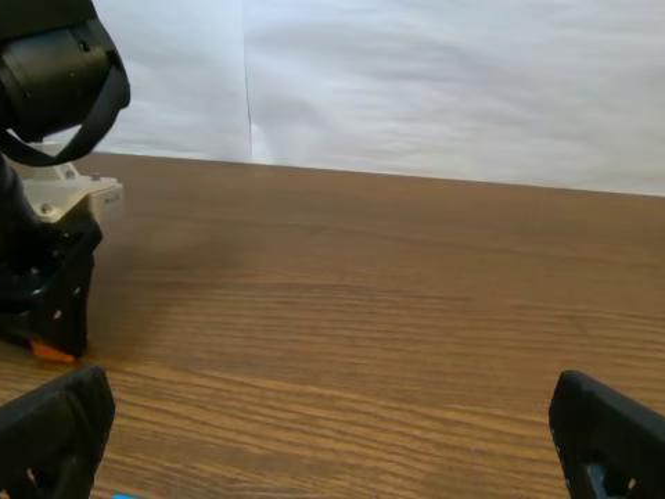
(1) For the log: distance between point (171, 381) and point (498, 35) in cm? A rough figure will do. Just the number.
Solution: 50
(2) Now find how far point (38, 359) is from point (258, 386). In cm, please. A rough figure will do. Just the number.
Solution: 17
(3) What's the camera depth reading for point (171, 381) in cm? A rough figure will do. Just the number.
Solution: 32
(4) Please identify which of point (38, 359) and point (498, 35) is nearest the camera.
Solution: point (38, 359)
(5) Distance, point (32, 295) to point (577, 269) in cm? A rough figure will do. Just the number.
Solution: 46
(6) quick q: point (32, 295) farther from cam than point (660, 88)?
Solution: no
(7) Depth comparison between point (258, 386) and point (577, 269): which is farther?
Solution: point (577, 269)
